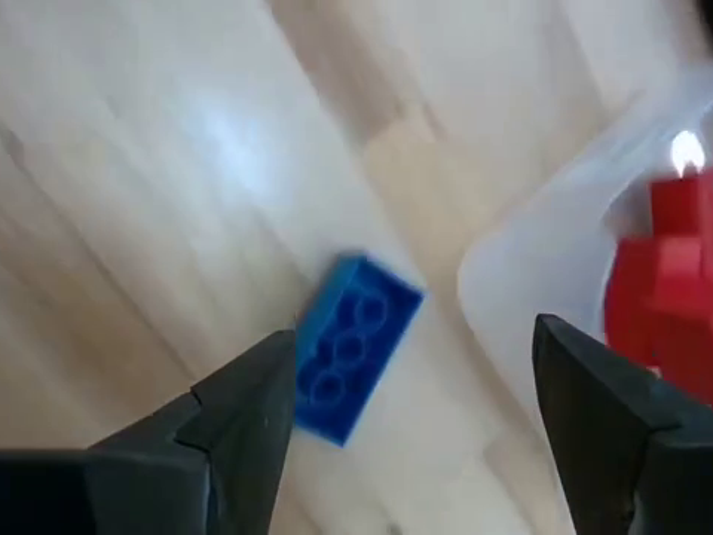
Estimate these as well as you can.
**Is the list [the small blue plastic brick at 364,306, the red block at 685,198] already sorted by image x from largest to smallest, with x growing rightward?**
No

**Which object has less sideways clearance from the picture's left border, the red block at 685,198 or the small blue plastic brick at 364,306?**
The small blue plastic brick

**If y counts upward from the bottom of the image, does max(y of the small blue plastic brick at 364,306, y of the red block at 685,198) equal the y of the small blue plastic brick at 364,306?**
No

